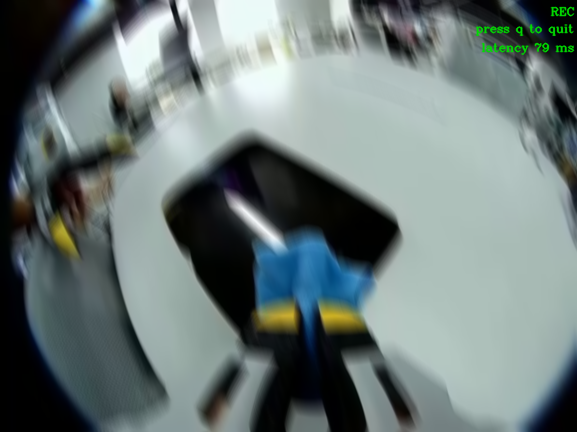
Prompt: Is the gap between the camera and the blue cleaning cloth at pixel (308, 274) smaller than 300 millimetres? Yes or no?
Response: Yes

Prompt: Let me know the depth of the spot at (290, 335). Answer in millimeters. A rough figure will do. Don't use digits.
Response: Seventy-two millimetres

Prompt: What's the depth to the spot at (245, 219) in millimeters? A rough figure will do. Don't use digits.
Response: One hundred seventy-two millimetres

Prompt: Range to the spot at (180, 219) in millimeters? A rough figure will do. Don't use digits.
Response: One hundred eighty-one millimetres

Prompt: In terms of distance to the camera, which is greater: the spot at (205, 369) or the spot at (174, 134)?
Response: The spot at (174, 134)

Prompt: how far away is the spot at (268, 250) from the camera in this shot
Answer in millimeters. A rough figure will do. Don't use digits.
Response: One hundred thirty millimetres

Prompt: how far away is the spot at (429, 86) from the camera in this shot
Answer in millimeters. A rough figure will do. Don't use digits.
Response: Three hundred seventy-five millimetres

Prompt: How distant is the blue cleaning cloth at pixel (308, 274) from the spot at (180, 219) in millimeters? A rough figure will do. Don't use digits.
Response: One hundred fifty-seven millimetres

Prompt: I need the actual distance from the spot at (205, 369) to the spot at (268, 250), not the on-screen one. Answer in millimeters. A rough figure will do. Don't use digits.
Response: One hundred twenty millimetres

